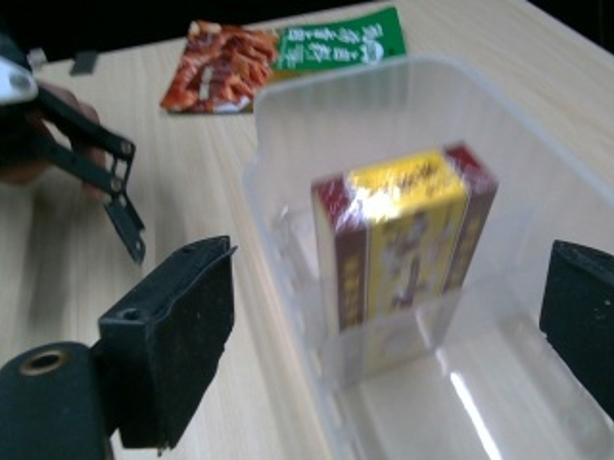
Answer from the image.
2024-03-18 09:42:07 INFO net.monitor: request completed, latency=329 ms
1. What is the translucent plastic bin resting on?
It is resting on a light wooden table.
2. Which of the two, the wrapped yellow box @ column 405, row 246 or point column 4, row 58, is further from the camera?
I'd go with point column 4, row 58.
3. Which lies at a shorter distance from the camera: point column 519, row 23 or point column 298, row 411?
That's point column 298, row 411.
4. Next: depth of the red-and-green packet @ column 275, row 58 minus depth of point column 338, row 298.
Roughly 262mm farther from the camera.
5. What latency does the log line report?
329 ms
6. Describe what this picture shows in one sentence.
A gripper's dark jaws are over a light wooden table that holds a translucent plastic bin with a yellow and maroon box in it, with a colourful food packet behind and part of another dark mechanical device at the left.
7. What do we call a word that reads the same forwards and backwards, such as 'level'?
It is called a palindrome.
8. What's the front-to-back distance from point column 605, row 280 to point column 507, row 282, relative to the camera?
Roughly 121mm farther from the camera.
